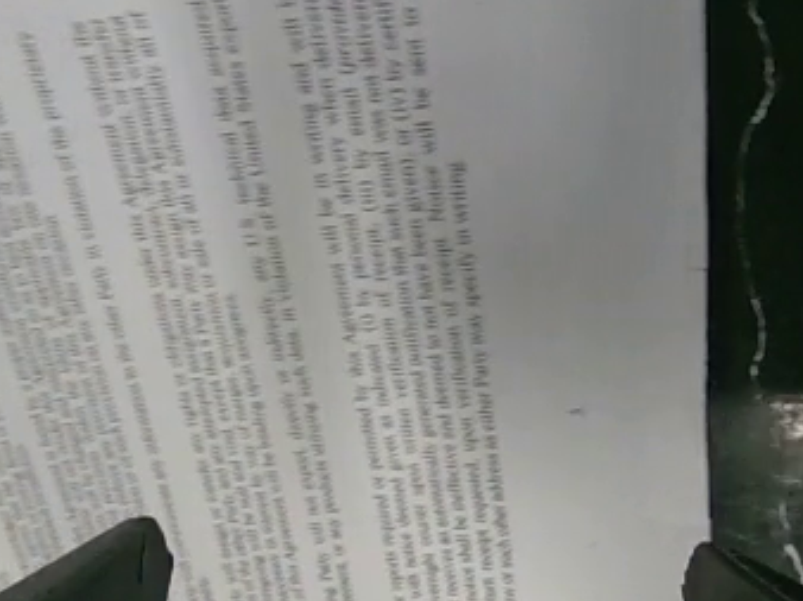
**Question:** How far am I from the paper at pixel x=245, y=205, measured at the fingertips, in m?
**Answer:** The gap is 0.084 m.

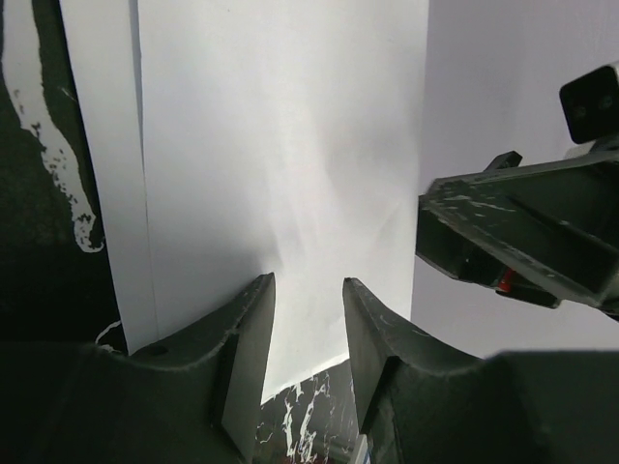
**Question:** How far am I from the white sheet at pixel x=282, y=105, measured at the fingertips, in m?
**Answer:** The gap is 0.068 m.

